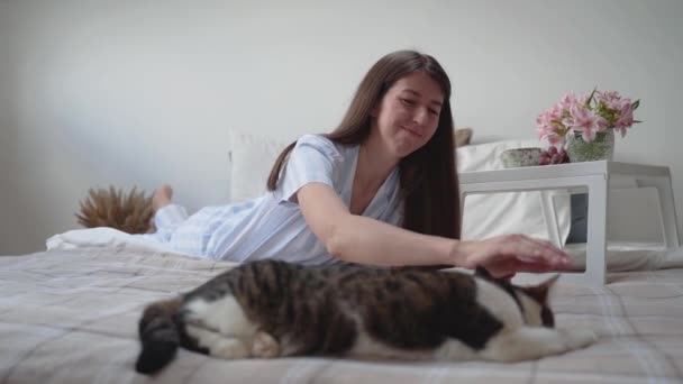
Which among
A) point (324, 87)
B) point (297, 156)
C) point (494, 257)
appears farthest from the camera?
point (324, 87)

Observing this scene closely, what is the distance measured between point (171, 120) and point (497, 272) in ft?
7.87

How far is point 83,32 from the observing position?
9.16 feet

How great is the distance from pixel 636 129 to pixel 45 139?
2952mm

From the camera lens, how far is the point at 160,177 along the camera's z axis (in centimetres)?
271

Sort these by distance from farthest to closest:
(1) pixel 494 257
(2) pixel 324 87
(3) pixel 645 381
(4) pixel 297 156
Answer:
(2) pixel 324 87 → (4) pixel 297 156 → (1) pixel 494 257 → (3) pixel 645 381

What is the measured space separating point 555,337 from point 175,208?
1818 mm

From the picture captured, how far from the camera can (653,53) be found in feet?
6.34

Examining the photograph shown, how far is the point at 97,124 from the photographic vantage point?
2.81 m

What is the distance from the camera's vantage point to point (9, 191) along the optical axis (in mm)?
2781

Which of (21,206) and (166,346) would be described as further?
(21,206)

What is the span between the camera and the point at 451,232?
4.14ft

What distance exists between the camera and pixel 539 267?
60 cm

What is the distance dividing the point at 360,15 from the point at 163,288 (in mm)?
1752

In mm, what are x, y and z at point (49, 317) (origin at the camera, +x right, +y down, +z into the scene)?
(-409, 176, 695)

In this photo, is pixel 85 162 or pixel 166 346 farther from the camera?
pixel 85 162

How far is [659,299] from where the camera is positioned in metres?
0.92

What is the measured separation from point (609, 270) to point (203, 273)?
3.54 feet

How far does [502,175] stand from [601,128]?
28 cm

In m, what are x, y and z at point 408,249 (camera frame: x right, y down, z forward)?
(0.09, 0.08, 0.68)

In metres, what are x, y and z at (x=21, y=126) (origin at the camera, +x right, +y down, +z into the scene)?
(-1.81, -0.37, 2.80)

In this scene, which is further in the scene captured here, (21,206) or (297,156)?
(21,206)

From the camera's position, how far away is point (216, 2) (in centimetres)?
261
